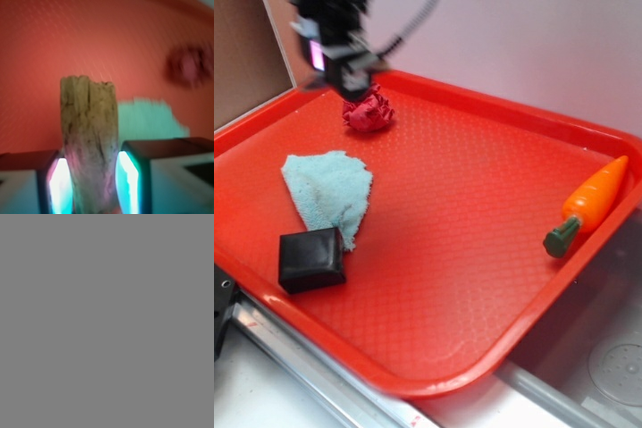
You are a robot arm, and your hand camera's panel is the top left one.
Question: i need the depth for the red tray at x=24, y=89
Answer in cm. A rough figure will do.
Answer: 16 centimeters.

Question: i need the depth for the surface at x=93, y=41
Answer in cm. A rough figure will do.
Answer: 17 centimeters.

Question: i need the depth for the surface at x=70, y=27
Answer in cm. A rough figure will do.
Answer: 16 centimeters.

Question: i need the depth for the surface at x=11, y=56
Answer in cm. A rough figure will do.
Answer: 16 centimeters.

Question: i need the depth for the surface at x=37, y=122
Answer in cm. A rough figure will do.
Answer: 17 centimeters.

